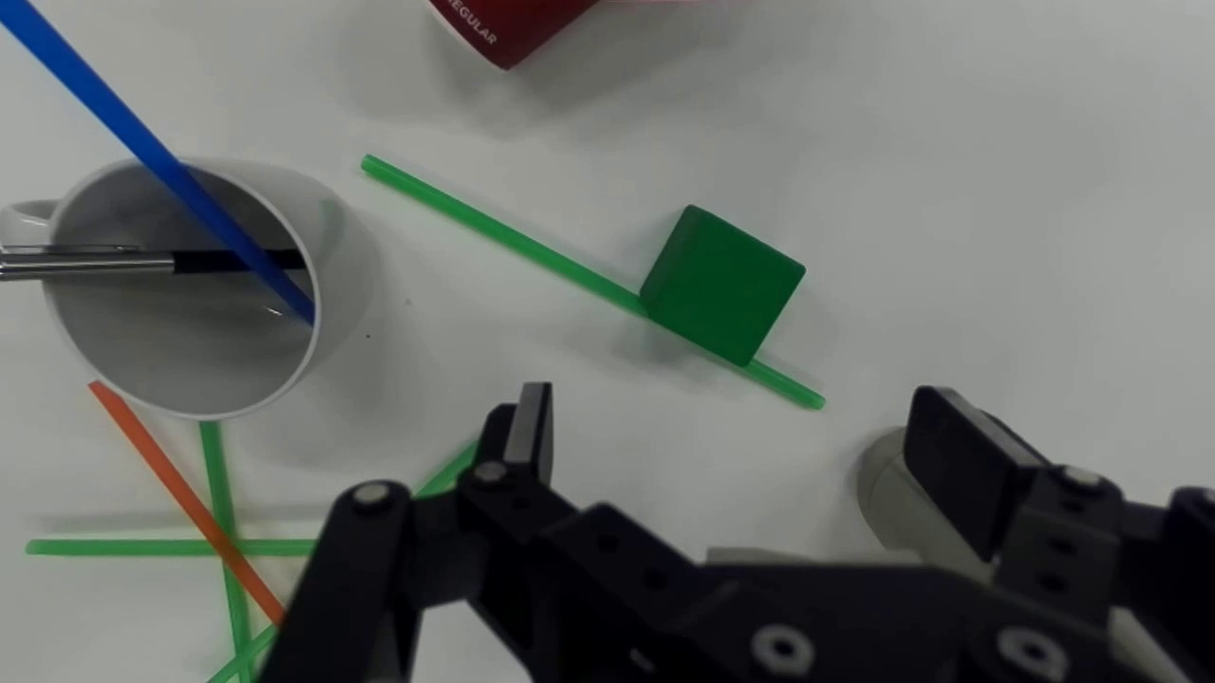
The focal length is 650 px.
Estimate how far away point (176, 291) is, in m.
0.275
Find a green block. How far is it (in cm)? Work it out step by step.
Location: (723, 281)
Opposite edges: (690, 340), (748, 234)
Size in the image = √((748 - 690)² + (340 - 234)²) = 121 px
Actual size ≈ 4.9 cm
Distance from the camera = focal length · actual size / size in the image = 650 · 4.9 / 121 = 26.3 cm
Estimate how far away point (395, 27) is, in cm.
28.5
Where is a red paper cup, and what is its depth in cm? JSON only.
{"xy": [504, 27], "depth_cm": 23.9}
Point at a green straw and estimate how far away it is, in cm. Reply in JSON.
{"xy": [377, 167], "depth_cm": 29.7}
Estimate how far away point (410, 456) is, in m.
0.340
